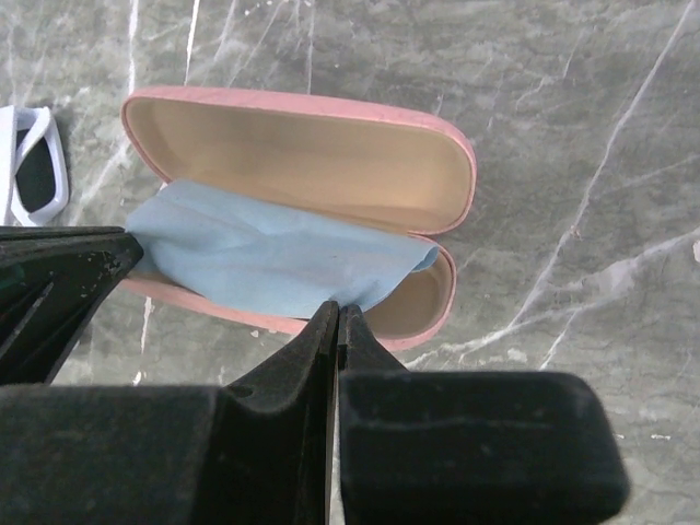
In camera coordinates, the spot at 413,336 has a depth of 17.6 cm.
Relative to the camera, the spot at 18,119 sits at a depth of 24.4 cm.
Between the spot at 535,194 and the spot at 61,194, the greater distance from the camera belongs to the spot at 61,194.
